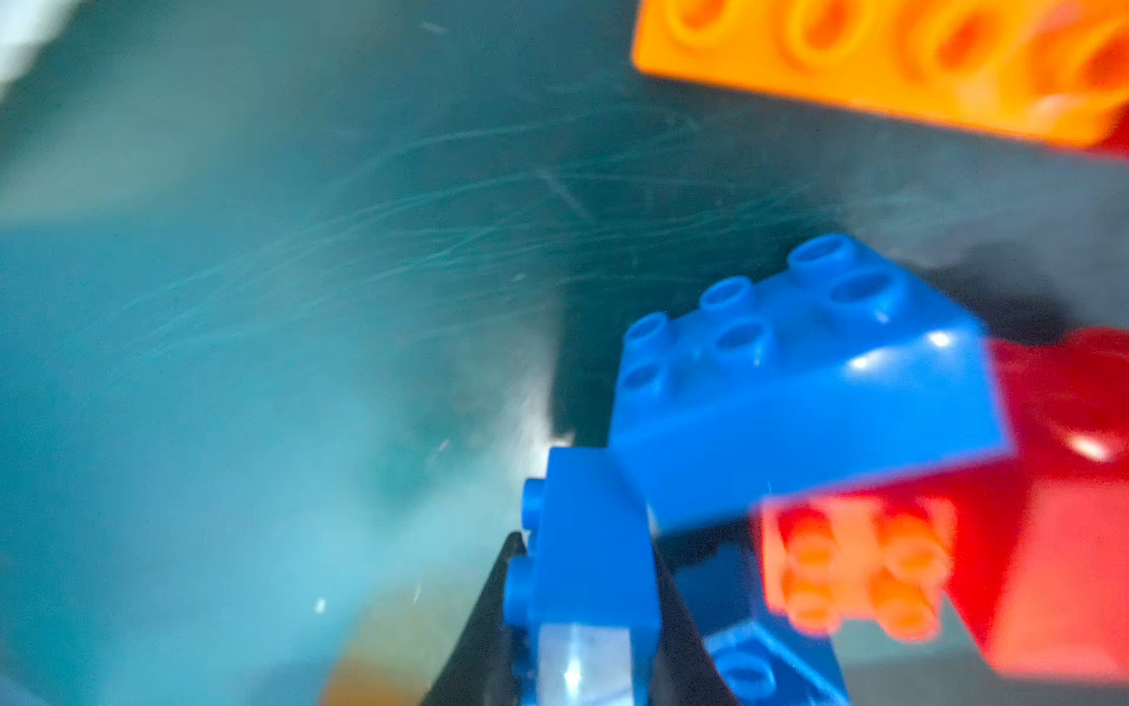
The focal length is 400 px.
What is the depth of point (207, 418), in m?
0.14
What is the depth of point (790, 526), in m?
0.08
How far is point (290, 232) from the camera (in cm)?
9.9
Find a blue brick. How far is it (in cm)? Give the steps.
Position in the image: (585, 579)
Edges: (521, 557), (656, 583)
Apparent size = sqrt((656 - 521)^2 + (583 - 557)^2) = 137 px
Actual size ≈ 2.4 cm
Distance = focal length * actual size / apparent size = 400 * 2.4 / 137 = 7.0 cm
